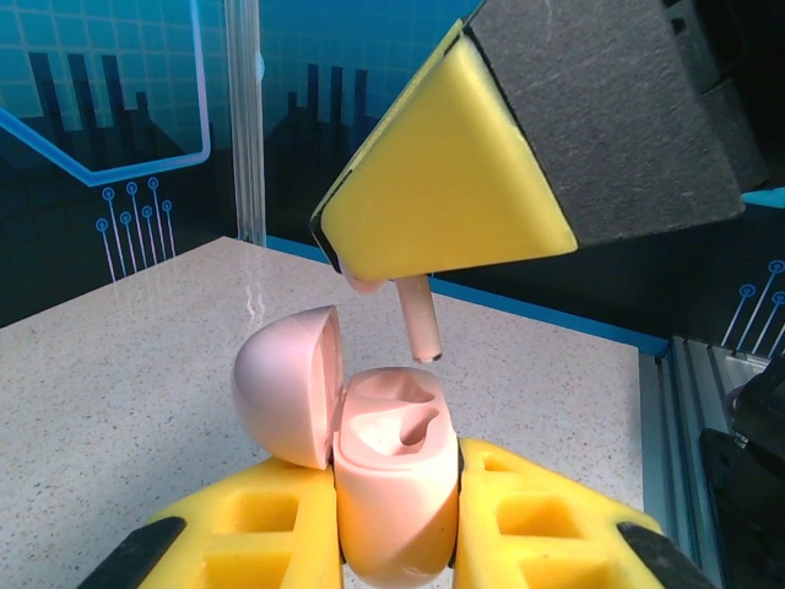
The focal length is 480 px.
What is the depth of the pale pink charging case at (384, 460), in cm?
7.7
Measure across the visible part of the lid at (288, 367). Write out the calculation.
True size ≈ 2.4 cm
Edge pixels: (279, 456), (294, 315)
Apparent size = √((294 - 279)² + (456 - 315)²) = 142 px
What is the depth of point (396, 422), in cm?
8.1
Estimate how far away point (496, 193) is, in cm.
7.1
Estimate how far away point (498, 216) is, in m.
0.072
